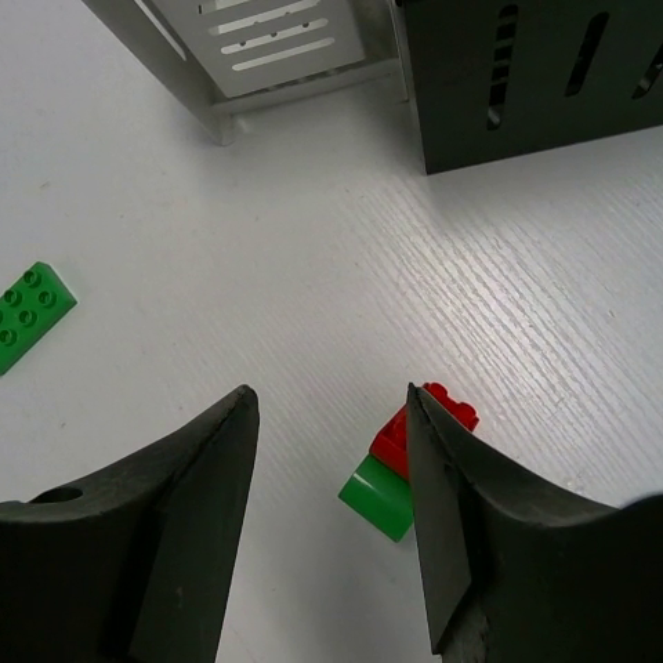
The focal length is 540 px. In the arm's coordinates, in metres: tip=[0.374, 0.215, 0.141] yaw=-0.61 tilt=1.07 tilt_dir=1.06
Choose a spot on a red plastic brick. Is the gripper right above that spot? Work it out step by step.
Red plastic brick: at (388, 445)
Going straight down, the gripper lands at: (383, 414)
Error right in the image ~ 0.008 m
Error up in the image ~ -0.014 m
Image right, in the arm's axes = (cos(yaw), sin(yaw)) = (cos(-0.61), sin(-0.61)) = (0.820, -0.573)
Image up, in the arm's axes = (-sin(yaw), cos(yaw)) = (0.573, 0.820)
Move = error right * image right + error up * image up = 0.008 * (0.820, -0.573) + (-0.014) * (0.573, 0.820) = (-0.001, -0.016) m
New position = tip + move = (0.374, 0.215) + (-0.001, -0.016) = (0.373, 0.199) m
Length of the move = sqrt((-0.001)**2 + (-0.016)**2) = 0.016 m
Lined up (within 0.02 m)? 0.016 < 0.02, so yes
